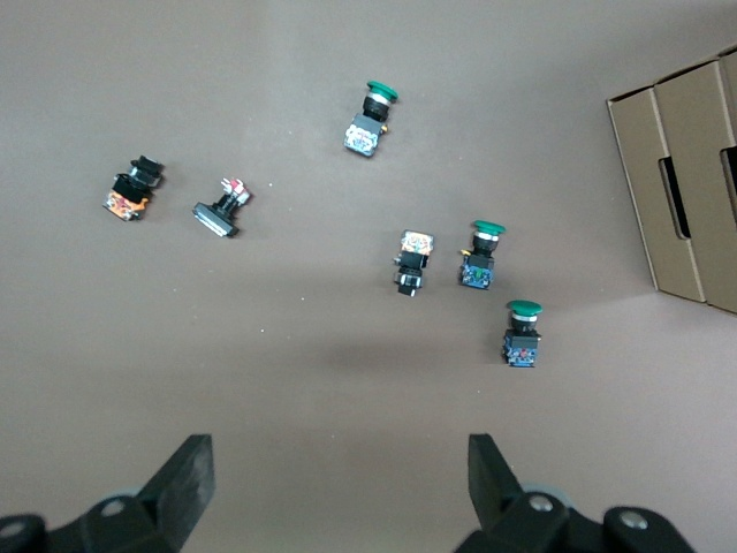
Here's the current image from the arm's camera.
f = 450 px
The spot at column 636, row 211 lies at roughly 53 cm from the camera.
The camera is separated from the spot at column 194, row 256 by 55 cm.
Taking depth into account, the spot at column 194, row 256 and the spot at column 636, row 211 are 54 cm apart.
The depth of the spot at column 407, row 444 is 59 cm.
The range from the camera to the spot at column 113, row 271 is 56 cm.
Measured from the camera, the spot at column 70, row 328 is 57 cm away.
